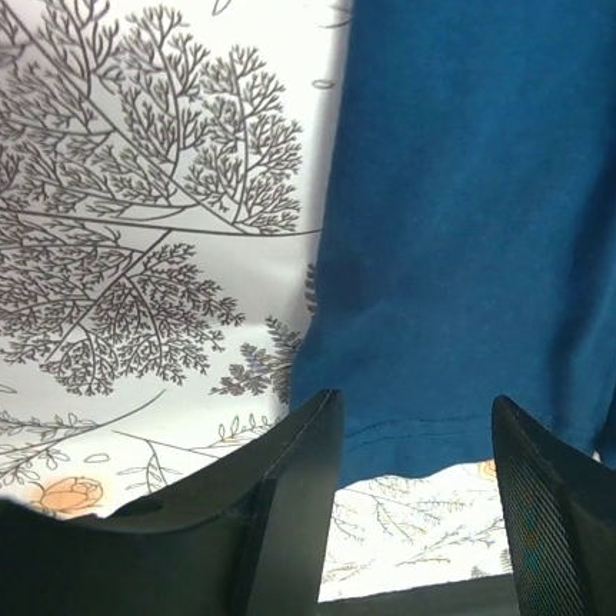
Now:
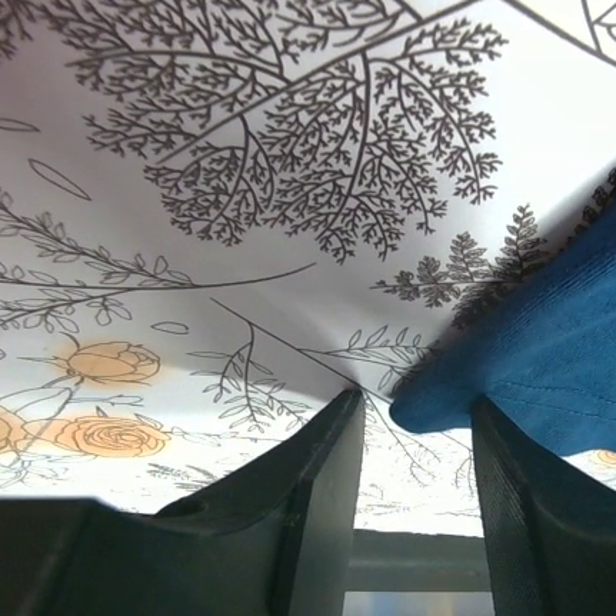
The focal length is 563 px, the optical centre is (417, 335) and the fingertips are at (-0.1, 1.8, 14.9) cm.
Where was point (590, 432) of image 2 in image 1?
[436, 449]
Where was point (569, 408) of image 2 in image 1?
[402, 434]
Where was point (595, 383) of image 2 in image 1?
[407, 410]
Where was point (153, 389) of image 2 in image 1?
[105, 508]
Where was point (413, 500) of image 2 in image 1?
[364, 557]
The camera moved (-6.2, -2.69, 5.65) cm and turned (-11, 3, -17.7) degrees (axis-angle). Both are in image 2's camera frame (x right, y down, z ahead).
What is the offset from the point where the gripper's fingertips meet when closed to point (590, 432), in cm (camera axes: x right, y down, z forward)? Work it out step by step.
Match in image 1: (436, 449)
Lens distortion: small
With the camera's turn undone = (436, 449) rotated by (11, -3, 17.7) degrees = (388, 337)
Disparity in x = 388 - 590 = -202 px
Pixels from centre = 388 - 417 = -29 px
Depth = (focal length · move right - pixels from centre · move ahead) / disparity = (563 · (-6.2) - (-29) · 5.65) / (-202) = (-3490.6 - (-163.85)) / (-202) = -3326.75 / (-202) = 16.5 cm
Right of the camera = (x - centre x) · depth / focal length = (590 - 417) · 16.5 / 563 = 5.1 cm
Down from the camera = (y - centre y) · depth / focal length = (432 - 335) · 16.5 / 563 = 2.8 cm
Offset = (right, down, depth) - fingertips = (5.1, 2.8, 16.5) - (-0.1, 1.8, 14.9) = (5.2, 1.0, 1.6) cm
Between the fingers? no
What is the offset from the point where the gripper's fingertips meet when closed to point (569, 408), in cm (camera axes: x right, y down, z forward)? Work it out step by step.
Match in image 1: (402, 434)
Lens distortion: small
With the camera's turn undone = (402, 434) rotated by (11, -3, 17.7) degrees = (361, 313)
Disparity in x = 361 - 569 = -208 px
Pixels from centre = 361 - 417 = -56 px
Depth = (focal length · move right - pixels from centre · move ahead) / disparity = (563 · (-6.2) - (-56) · 5.65) / (-208) = (-3490.6 - (-316.4)) / (-208) = -3174.2 / (-208) = 15.3 cm
Right of the camera = (x - centre x) · depth / focal length = (569 - 417) · 15.3 / 563 = 4.1 cm
Down from the camera = (y - centre y) · depth / focal length = (408 - 335) · 15.3 / 563 = 2.0 cm
Offset = (right, down, depth) - fingertips = (4.1, 2.0, 15.3) - (-0.1, 1.8, 14.9) = (4.2, 0.2, 0.4) cm
Between the fingers? maybe
